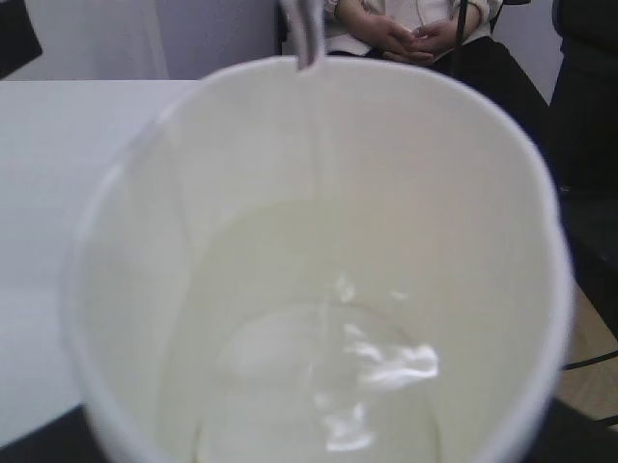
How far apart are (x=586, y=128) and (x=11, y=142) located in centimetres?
55.3

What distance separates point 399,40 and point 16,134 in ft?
2.720

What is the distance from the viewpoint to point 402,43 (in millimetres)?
1089

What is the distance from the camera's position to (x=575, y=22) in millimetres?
345

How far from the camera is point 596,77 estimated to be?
1.170 feet

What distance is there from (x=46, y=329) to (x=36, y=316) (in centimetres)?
1.6

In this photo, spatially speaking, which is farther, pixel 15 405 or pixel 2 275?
pixel 2 275

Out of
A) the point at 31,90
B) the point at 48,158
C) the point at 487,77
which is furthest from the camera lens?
the point at 487,77

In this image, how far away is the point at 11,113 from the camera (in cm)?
57.0

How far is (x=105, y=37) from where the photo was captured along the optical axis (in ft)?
3.594

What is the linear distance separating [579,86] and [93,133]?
0.474 meters

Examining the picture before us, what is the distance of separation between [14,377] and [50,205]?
18.3 centimetres

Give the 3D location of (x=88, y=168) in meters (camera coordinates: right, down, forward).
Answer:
(-0.217, -0.047, 0.469)

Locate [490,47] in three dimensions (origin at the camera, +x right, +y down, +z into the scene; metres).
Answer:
(0.529, -0.492, 1.400)

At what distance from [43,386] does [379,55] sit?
1028mm

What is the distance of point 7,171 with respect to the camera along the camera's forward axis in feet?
1.525

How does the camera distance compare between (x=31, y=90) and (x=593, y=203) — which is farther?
(x=31, y=90)

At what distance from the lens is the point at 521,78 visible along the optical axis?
1.293 m

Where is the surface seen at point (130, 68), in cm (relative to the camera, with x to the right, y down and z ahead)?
(-45.1, -37.5, 121.0)

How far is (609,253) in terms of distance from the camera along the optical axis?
347mm

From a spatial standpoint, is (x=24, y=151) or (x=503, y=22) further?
(x=503, y=22)

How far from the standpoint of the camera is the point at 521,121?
116.1 centimetres

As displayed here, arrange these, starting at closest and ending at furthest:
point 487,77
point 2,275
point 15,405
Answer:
point 15,405, point 2,275, point 487,77
